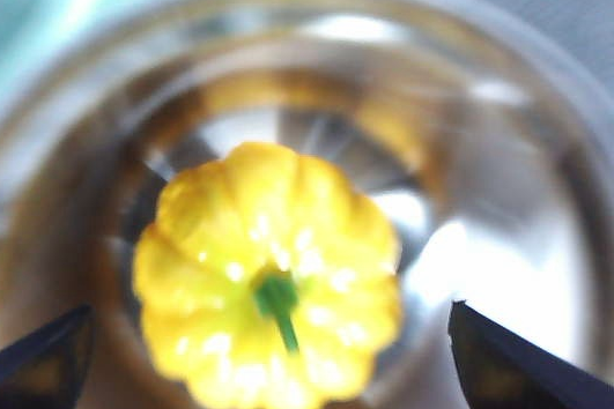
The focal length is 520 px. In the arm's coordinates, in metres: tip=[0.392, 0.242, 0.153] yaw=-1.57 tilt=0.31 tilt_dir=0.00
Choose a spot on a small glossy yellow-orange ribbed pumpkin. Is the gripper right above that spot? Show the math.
Small glossy yellow-orange ribbed pumpkin: pixel (269, 275)
Where the gripper would land: (275, 305)
Error right in the picture ≈ -0.001 m
Error up in the picture ≈ 0.008 m
Picture right, in the arm's axes = (cos(yaw), sin(yaw)) = (cos(-1.57), sin(-1.57)) = (0.001, -1.000)
Picture up, in the arm's axes = (-sin(yaw), cos(yaw)) = (1.000, 0.001)
Move = error right · picture right + error up · picture up = -0.001 · (0.001, -1.000) + 0.008 · (1.000, 0.001) = (0.008, 0.001) m
Goal = tip + move = (0.392, 0.242) + (0.008, 0.001) = (0.400, 0.243) m
Distance to move = √(0.008² + 0.001²) = 0.008 m
Lined up (within 0.02 m)? 0.008 < 0.02, so yes
